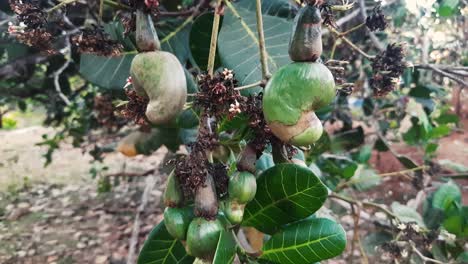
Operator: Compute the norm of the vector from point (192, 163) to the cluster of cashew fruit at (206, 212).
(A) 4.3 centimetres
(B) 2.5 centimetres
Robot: B
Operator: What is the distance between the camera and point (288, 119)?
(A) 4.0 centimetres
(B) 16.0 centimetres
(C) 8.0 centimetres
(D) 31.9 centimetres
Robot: D
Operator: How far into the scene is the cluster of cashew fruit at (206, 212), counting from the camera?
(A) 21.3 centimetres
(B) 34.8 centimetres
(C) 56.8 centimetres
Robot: B
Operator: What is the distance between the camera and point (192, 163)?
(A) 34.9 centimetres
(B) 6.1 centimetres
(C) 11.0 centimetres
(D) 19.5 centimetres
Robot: A
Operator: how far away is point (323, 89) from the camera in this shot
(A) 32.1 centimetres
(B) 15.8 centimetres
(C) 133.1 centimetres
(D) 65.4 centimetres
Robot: A
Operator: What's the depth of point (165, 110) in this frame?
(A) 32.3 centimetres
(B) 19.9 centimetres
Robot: A
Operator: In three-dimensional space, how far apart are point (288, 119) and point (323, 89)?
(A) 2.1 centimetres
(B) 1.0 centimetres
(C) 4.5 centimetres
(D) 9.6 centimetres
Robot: A
